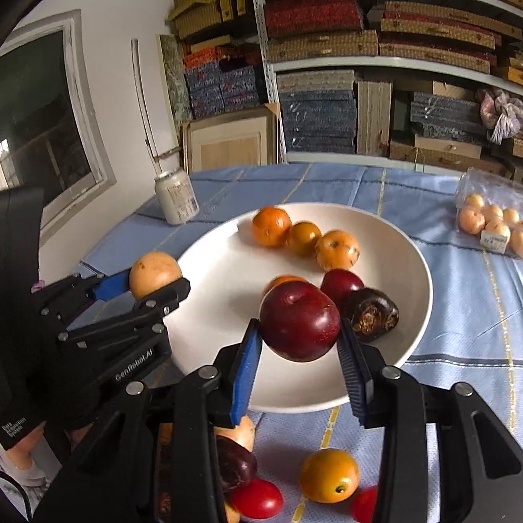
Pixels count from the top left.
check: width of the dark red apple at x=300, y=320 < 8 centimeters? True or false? True.
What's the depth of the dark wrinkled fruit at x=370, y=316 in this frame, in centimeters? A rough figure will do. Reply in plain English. In this image, the depth of the dark wrinkled fruit at x=370, y=316 is roughly 18 centimeters.
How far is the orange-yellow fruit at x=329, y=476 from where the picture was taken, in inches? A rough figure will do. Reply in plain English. The camera is separated from the orange-yellow fruit at x=329, y=476 by 4 inches.
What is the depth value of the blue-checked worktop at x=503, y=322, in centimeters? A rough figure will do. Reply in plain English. The camera sees the blue-checked worktop at x=503, y=322 at a depth of 18 centimeters.
